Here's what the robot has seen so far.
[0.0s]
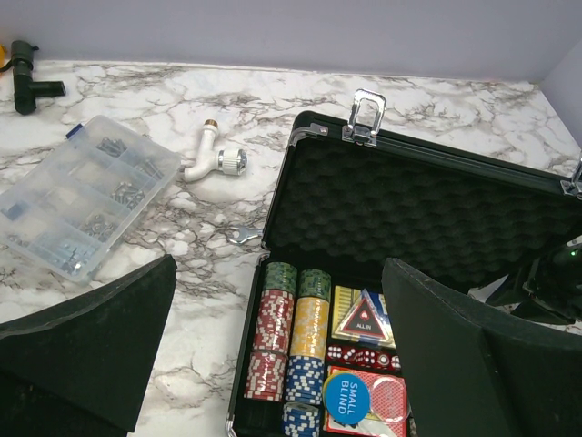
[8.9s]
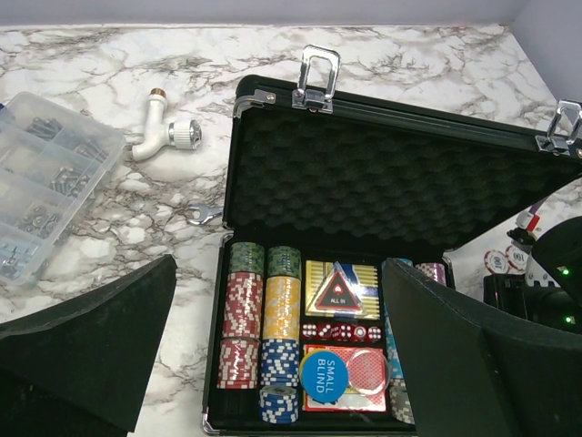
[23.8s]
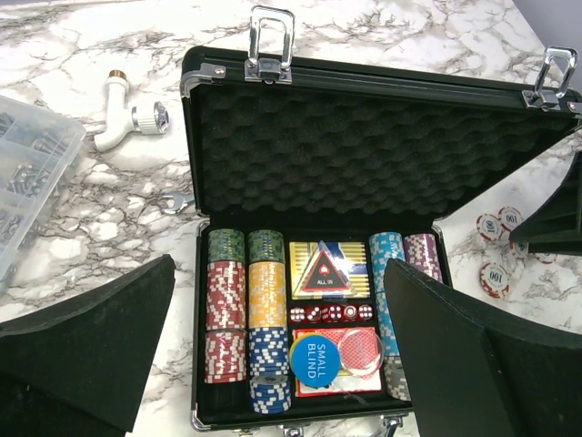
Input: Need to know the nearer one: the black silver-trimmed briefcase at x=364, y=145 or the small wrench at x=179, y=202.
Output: The black silver-trimmed briefcase
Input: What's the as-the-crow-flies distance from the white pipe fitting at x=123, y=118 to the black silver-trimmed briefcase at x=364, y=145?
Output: Approximately 0.302 m
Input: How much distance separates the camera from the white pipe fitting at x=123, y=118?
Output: Approximately 0.429 m
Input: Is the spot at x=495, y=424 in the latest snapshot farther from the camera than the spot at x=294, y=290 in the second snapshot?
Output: Nope
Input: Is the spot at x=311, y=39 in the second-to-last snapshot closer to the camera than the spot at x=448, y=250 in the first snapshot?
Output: Nope
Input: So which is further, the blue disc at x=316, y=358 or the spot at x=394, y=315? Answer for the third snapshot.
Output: The blue disc at x=316, y=358
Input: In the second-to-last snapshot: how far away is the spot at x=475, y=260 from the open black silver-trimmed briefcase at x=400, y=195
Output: Approximately 0.239 m
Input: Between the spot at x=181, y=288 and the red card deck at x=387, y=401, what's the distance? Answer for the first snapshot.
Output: Approximately 0.273 m
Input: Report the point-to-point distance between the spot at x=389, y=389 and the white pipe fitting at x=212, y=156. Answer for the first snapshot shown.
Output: Approximately 0.381 m
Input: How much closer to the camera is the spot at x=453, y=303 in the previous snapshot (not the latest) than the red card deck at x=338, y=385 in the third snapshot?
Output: 0.269 m
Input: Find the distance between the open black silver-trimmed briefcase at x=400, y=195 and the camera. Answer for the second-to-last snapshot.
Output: Approximately 0.356 m
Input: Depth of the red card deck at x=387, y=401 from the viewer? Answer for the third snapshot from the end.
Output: Approximately 0.394 m
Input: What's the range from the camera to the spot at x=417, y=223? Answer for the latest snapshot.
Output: Approximately 0.437 m
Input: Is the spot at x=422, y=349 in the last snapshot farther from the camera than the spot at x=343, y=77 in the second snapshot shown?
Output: Nope
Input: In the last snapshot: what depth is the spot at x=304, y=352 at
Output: Approximately 0.359 m
